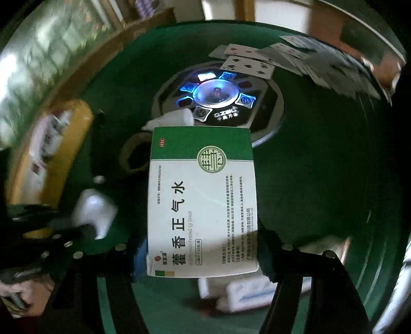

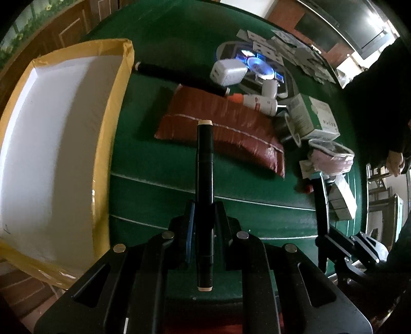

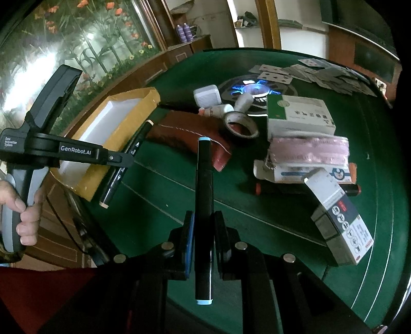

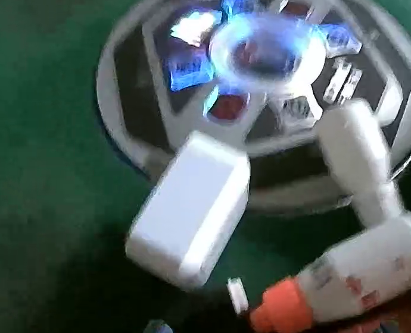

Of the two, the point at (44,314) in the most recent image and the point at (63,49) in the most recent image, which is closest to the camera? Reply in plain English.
Looks like the point at (44,314) in the most recent image.
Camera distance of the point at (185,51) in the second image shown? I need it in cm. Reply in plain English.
Its depth is about 23.0 cm.
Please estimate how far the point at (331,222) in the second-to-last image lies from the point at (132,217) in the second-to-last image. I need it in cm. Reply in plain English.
About 24.9 cm.
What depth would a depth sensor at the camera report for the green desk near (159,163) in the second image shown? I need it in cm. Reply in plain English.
Close to 17.3 cm.
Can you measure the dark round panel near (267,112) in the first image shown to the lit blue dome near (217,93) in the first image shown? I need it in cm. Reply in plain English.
Somewhere around 8.1 cm.
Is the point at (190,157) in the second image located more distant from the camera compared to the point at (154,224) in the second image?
yes
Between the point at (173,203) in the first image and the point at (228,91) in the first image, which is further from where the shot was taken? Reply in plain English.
Probably the point at (228,91) in the first image.
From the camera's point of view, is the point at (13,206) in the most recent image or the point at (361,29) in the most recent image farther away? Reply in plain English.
The point at (361,29) in the most recent image sits farther back.
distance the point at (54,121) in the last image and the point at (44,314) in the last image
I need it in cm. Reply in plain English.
It comes to 10.3 cm.
